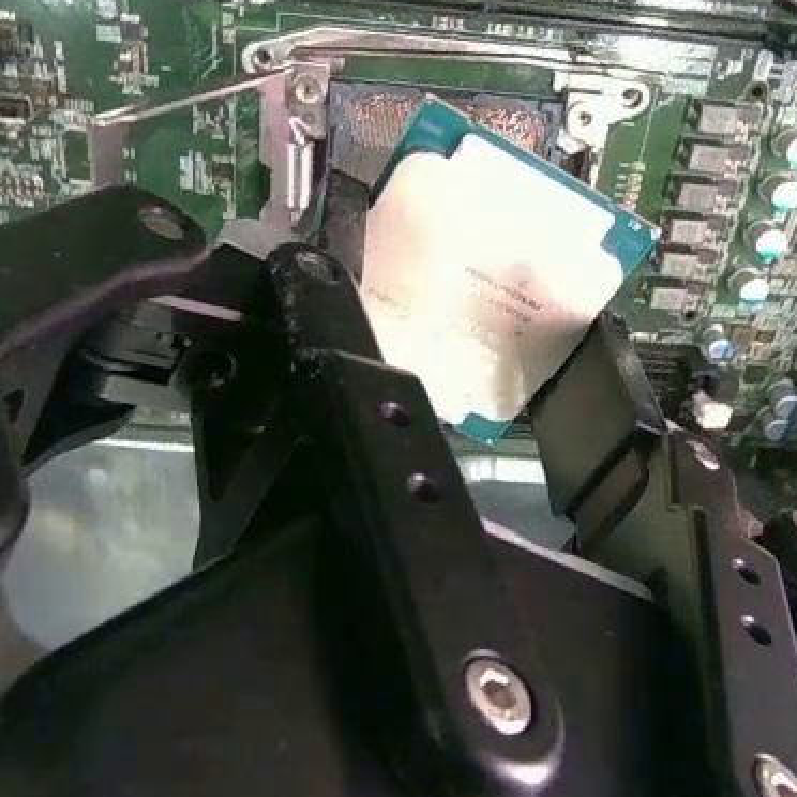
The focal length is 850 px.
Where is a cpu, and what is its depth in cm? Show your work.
Location: (495, 301)
Edges: (366, 212), (579, 341)
Size in the image = sqrt((579 - 366)^2 + (341 - 212)^2) = 249 px
True size ≈ 4.3 cm
Distance from the camera = focal length * true size / size in the image = 850 * 4.3 / 249 = 14.7 cm
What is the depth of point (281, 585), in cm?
7.1
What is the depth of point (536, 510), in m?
0.268
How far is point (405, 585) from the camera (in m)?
0.066
